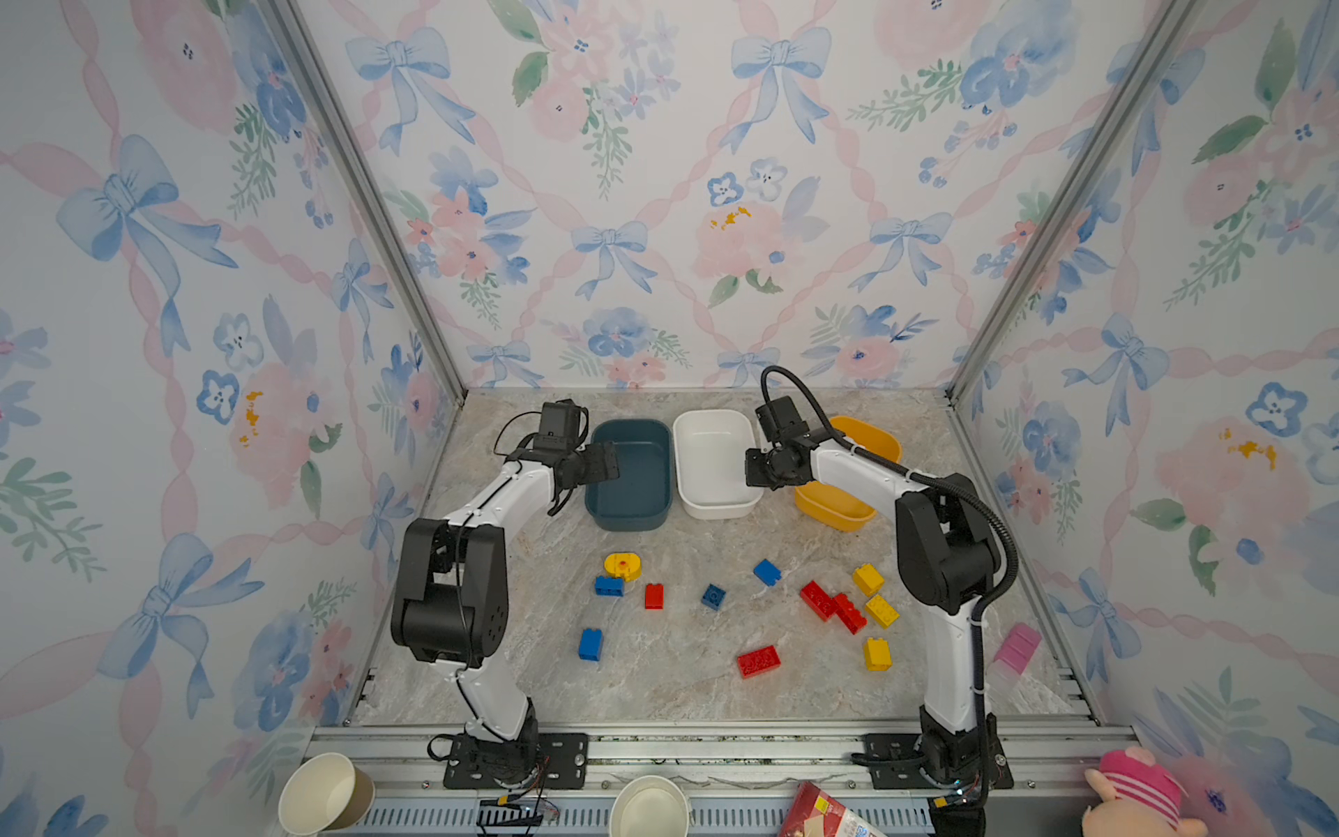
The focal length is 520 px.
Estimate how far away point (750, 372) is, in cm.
123.8
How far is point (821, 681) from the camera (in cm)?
83.2
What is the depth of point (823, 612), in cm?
88.1
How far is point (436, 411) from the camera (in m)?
1.19
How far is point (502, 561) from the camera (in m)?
0.51
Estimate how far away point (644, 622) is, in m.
0.89
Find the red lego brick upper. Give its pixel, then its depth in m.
(811, 594), 0.902 m
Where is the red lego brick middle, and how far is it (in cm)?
(844, 610), 87.0 cm
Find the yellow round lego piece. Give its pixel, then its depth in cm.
(628, 566), 92.1 cm
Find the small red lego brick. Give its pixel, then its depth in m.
(654, 598), 0.912 m
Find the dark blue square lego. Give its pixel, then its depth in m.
(713, 598), 0.899 m
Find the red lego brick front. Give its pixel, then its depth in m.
(759, 661), 0.833 m
